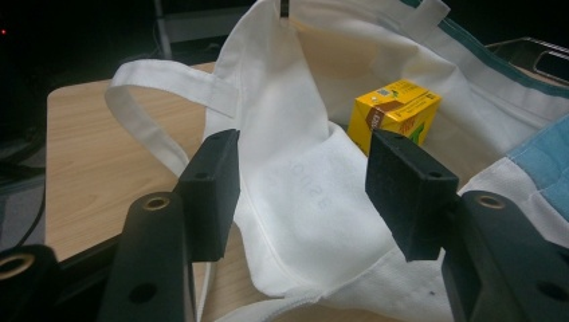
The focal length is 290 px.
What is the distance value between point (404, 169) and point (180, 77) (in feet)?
0.62

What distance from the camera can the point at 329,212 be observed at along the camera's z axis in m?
0.21

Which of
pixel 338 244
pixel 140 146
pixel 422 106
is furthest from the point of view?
pixel 140 146

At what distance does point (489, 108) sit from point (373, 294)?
0.704 ft

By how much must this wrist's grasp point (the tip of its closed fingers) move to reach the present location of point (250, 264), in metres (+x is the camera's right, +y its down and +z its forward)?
(-0.027, 0.072, 0.082)

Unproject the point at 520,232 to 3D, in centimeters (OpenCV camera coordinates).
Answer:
(5.1, 1.5, 6.2)

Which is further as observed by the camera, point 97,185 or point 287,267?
point 97,185

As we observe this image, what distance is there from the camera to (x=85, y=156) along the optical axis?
1.035 feet

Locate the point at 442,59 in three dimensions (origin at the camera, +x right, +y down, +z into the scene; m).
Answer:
(0.137, -0.089, 0.252)

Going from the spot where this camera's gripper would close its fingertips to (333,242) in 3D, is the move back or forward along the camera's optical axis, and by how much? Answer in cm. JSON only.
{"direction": "forward", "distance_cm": 8.6}

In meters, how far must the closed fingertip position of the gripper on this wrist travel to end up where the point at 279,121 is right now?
0.17

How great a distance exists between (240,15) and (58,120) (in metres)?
1.56

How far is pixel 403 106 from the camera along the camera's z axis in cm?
22.5

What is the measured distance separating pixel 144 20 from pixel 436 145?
1794mm

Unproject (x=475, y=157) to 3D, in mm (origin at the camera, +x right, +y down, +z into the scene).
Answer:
(176, -3, 266)

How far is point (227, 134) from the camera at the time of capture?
0.11m

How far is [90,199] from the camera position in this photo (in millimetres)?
273

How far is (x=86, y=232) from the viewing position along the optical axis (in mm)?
246

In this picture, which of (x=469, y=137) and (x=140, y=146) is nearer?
(x=469, y=137)

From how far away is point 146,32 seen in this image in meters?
1.67

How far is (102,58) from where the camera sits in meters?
1.48

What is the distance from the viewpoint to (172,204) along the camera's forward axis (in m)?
0.07

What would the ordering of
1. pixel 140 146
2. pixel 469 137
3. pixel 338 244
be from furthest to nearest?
pixel 140 146 → pixel 469 137 → pixel 338 244

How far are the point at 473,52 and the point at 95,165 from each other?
38.4cm

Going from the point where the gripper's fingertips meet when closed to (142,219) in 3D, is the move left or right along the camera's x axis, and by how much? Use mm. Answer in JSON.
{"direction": "left", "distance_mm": 38}

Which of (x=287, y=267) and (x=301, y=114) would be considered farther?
(x=301, y=114)

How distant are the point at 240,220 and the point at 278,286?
65 mm
